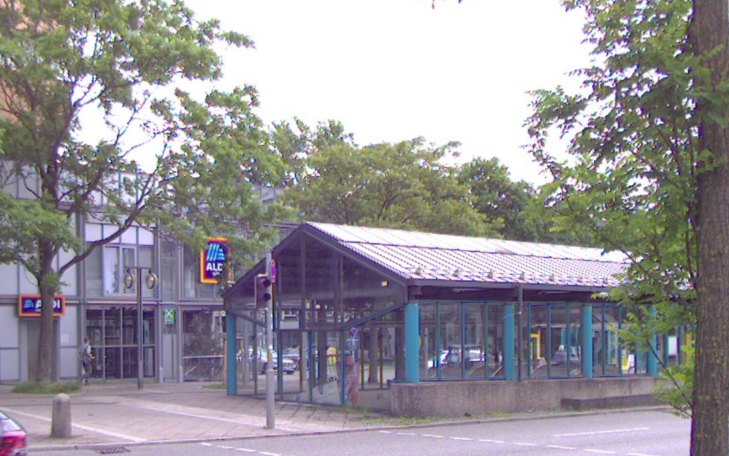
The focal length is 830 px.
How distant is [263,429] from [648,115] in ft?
39.0

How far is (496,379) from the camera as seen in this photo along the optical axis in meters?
20.6

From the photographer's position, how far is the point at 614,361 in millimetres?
25124

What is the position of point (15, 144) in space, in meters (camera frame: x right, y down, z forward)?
(-10.85, -2.55, 25.26)

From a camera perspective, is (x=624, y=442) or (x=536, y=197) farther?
(x=624, y=442)

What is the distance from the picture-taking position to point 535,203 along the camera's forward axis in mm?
5011

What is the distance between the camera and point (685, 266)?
188 inches

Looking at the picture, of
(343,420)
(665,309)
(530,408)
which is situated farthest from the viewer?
(530,408)

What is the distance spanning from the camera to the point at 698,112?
435 cm

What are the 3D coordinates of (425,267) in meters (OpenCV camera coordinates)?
(1.35, 0.91, 19.81)

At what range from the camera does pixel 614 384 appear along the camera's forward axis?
80.5 ft

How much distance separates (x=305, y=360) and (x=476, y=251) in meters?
5.78

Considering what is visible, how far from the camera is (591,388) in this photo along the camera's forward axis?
76.7ft

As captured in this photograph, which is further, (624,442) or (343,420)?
(343,420)

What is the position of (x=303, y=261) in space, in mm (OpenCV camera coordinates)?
(-1782, 919, 23880)

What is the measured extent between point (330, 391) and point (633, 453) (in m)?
10.5

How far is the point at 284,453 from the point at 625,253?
277 inches

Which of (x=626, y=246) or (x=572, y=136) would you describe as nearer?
(x=572, y=136)

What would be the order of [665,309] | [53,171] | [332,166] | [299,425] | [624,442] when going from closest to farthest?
[665,309] < [624,442] < [299,425] < [53,171] < [332,166]

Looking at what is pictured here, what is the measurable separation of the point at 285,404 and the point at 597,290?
15.2 meters

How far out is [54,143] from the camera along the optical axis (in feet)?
76.0

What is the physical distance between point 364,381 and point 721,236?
927 inches

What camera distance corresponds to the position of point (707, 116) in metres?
4.25
